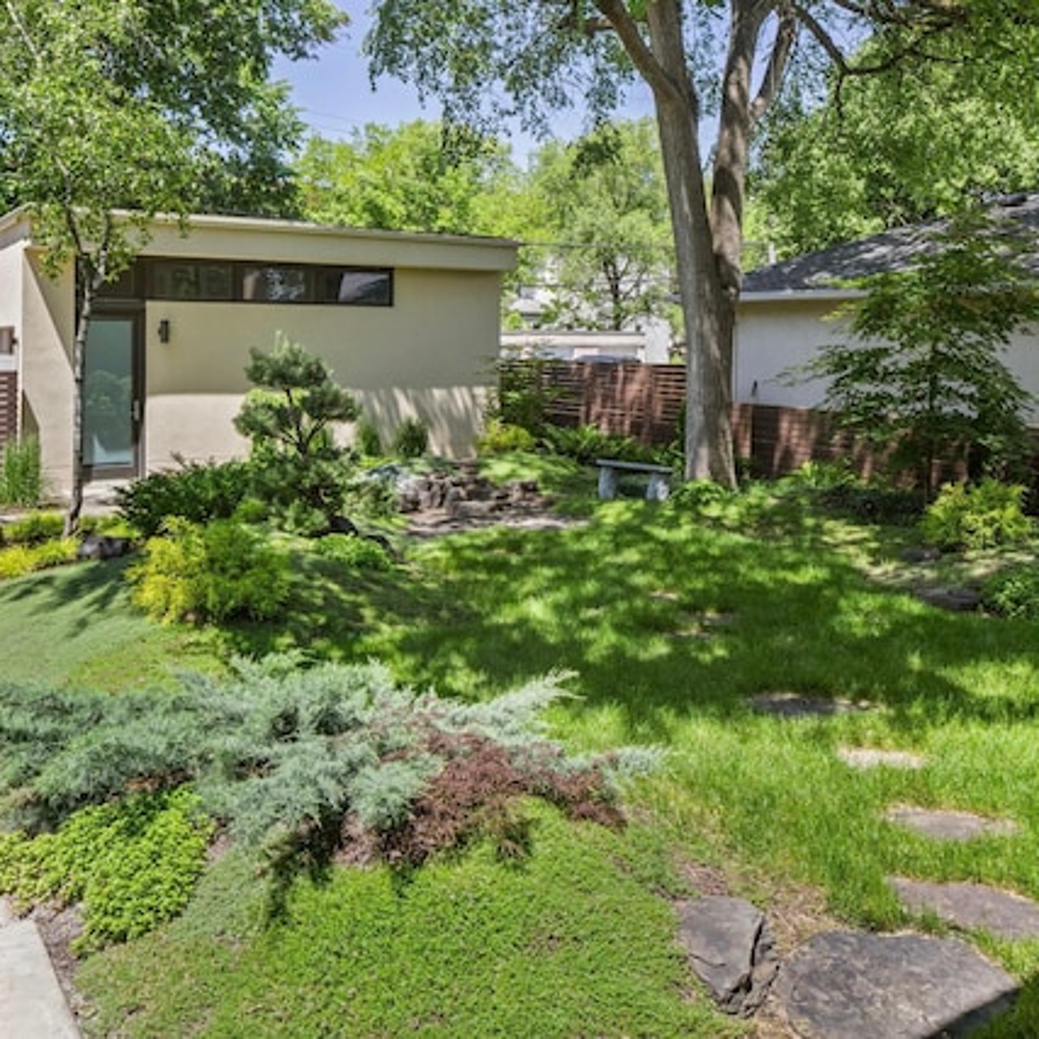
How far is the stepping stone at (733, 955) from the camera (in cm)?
314.1
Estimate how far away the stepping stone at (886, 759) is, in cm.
471.1
